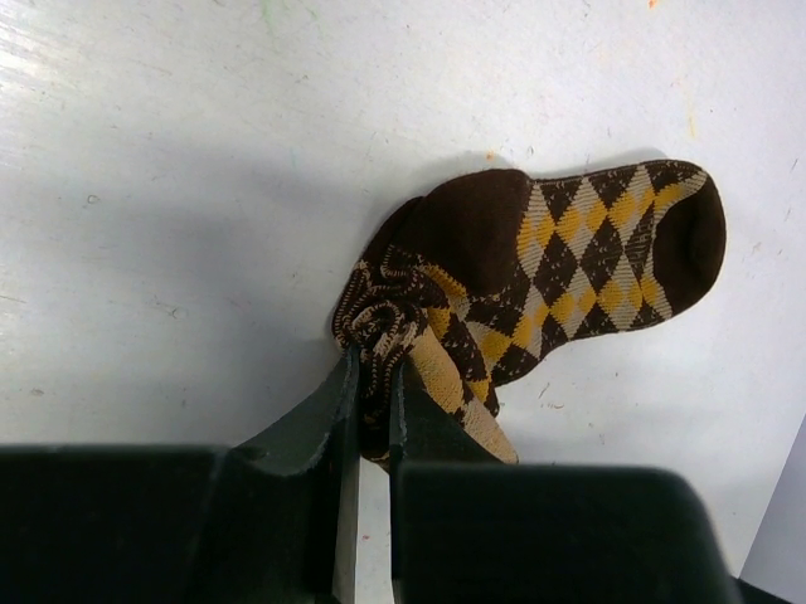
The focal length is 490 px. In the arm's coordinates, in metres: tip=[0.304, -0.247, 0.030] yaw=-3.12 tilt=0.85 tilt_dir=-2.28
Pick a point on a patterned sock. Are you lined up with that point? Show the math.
Patterned sock: pixel (501, 267)
Going straight down, the gripper lands at: (347, 344)
Error right in the picture ≈ 0.054 m
Error up in the picture ≈ 0.023 m
Picture right, in the arm's axes = (cos(yaw), sin(yaw)) = (cos(-3.12), sin(-3.12)) = (-1.000, -0.022)
Picture up, in the arm's axes = (-sin(yaw), cos(yaw)) = (0.022, -1.000)
Move = error right × picture right + error up × picture up = 0.054 × (-1.000, -0.022) + 0.023 × (0.022, -1.000) = (-0.053, -0.024) m
Target = tip + move = (0.304, -0.247) + (-0.053, -0.024) = (0.251, -0.271) m
Distance to move = √((-0.053)² + (-0.024)²) = 0.058 m
Lined up (within 0.02 m)? 0.058 ≥ 0.02, so no
